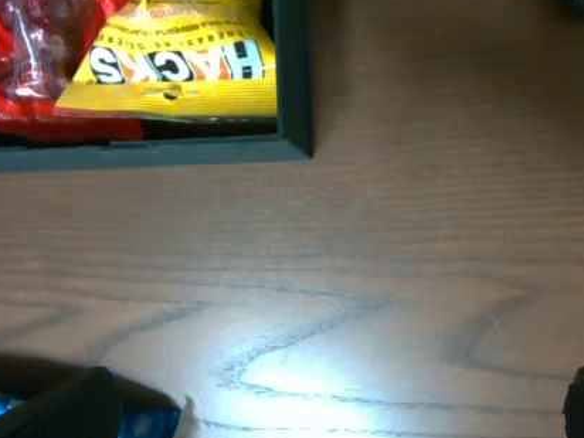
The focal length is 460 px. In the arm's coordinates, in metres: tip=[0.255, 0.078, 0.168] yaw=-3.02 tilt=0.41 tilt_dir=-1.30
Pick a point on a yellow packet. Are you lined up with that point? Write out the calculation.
Yellow packet: pixel (179, 63)
Going straight down, the gripper lands at: (361, 288)
Gap right in the image ≈ -0.088 m
Gap up in the image ≈ 0.115 m
Image right, in the arm's axes = (cos(yaw), sin(yaw)) = (cos(-3.02), sin(-3.02)) = (-0.993, -0.121)
Image up, in the arm's axes = (-sin(yaw), cos(yaw)) = (0.121, -0.993)
Move = gap right × image right + gap up × image up = -0.088 × (-0.993, -0.121) + 0.115 × (0.121, -0.993) = (0.101, -0.104) m
Target = tip + move = (0.255, 0.078) + (0.101, -0.104) = (0.356, -0.026) m
Length of the move = √(0.101² + (-0.104)²) = 0.145 m
Lined up (within 0.02 m)? 0.145 ≥ 0.02, so no
